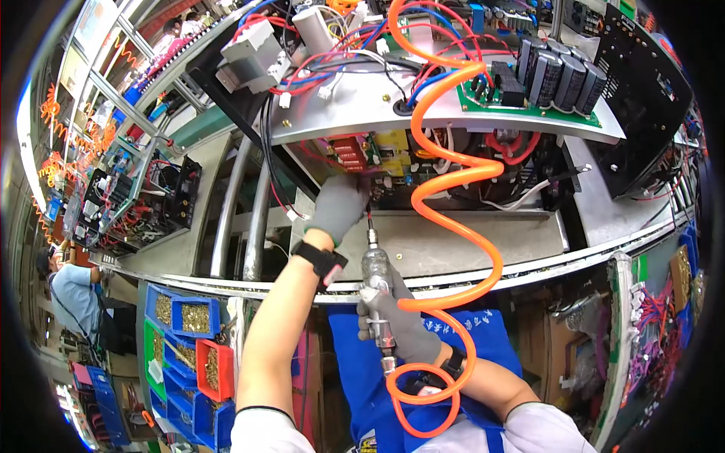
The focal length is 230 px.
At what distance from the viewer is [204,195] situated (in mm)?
704

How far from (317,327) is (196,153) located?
0.895 m

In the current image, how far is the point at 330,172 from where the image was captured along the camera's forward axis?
1.326 feet

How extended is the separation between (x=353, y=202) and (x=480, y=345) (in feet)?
1.289

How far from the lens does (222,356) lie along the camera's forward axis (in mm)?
361

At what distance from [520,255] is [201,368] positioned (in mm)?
750

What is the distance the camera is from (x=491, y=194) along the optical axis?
382 mm

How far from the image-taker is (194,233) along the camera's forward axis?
64.7 cm

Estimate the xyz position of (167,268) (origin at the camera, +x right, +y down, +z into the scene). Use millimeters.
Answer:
(-695, 188, 617)

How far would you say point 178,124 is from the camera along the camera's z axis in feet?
3.649

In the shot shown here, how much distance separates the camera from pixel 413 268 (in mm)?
418

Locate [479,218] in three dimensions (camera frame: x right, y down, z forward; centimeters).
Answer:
(24.4, 0.3, 42.5)

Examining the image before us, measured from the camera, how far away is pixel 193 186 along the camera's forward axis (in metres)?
0.685

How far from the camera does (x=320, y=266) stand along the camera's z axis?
0.306m

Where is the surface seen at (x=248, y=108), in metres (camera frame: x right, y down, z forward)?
(-0.156, -0.153, 0.276)
